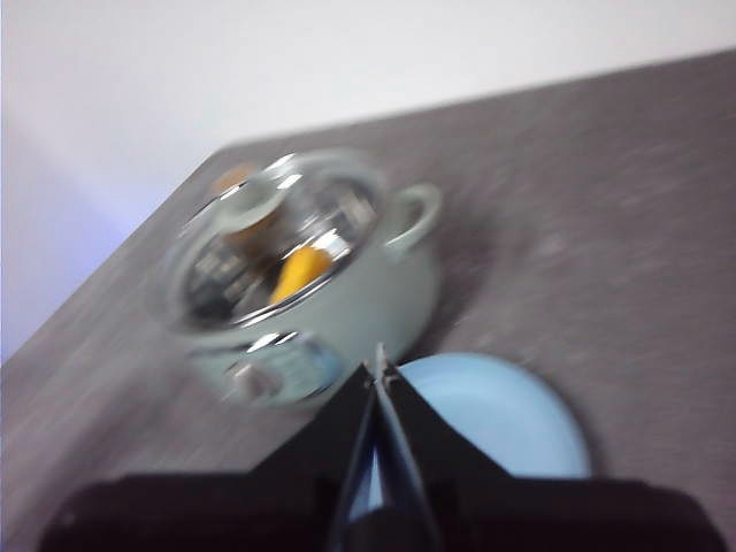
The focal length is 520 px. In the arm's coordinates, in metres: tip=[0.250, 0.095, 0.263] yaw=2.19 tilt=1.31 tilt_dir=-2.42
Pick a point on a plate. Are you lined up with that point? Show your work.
Plate: pixel (495, 420)
Spot straight below the gripper: below the image
Gap right in the image ≈ 0.007 m
Gap up in the image ≈ 0.156 m
Image right, in the arm's axes = (cos(yaw), sin(yaw)) = (cos(2.19), sin(2.19)) = (-0.580, 0.814)
Image up, in the arm's axes = (-sin(yaw), cos(yaw)) = (-0.814, -0.580)
Move = gap right × image right + gap up × image up = 0.007 × (-0.580, 0.814) + 0.156 × (-0.814, -0.580) = (-0.131, -0.085) m
Goal = tip + move = (0.250, 0.095) + (-0.131, -0.085) = (0.119, 0.010) m
Length of the move = √((-0.131)² + (-0.085)²) = 0.156 m
Lined up (within 0.02 m)? 0.156 ≥ 0.02, so no
